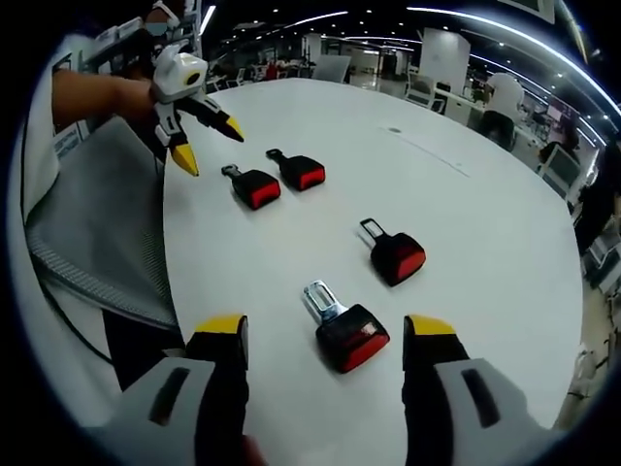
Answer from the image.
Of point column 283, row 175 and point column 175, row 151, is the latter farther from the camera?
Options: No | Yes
No
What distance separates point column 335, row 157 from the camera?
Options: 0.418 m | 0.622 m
0.418 m
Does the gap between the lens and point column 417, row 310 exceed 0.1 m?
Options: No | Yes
Yes
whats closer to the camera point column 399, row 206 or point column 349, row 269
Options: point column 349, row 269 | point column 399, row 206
point column 349, row 269
